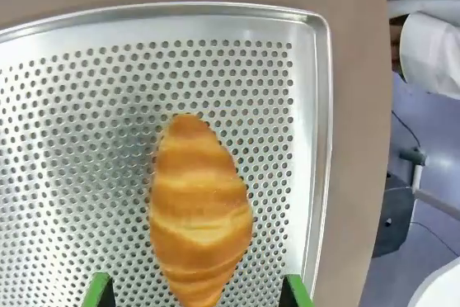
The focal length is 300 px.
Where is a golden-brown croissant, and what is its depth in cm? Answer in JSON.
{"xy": [199, 211], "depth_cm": 16.9}
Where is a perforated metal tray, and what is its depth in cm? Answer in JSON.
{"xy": [30, 157], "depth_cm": 18.2}
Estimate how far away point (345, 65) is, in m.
0.205
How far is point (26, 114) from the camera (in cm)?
17.2
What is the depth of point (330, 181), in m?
0.236
